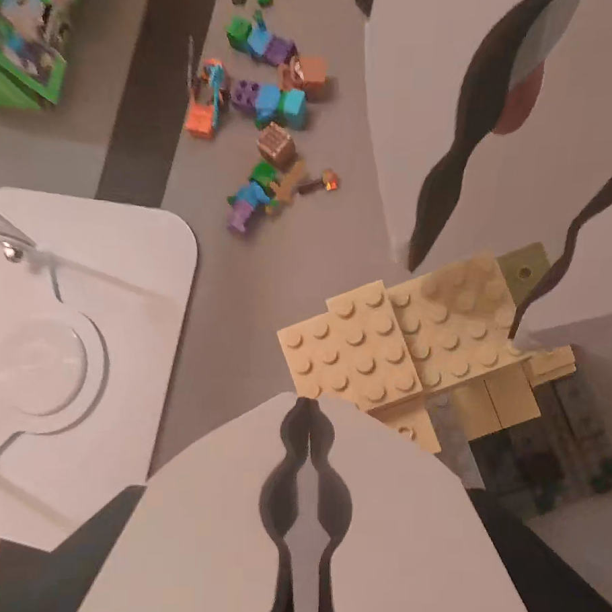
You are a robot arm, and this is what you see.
Question: Which is farther out, the point at (601, 5) or the point at (608, 558)?
A. the point at (608, 558) B. the point at (601, 5)
Answer: B.

Question: Which is farther out, the point at (298, 421) or the point at (367, 300)?
A. the point at (298, 421) B. the point at (367, 300)
Answer: B.

Question: Which is farther out, the point at (66, 159) or the point at (316, 277)?
A. the point at (316, 277) B. the point at (66, 159)
Answer: B.

Question: From the camera, how far is the point at (0, 539)?
A. 12.9 in B. 8.2 in
Answer: A.

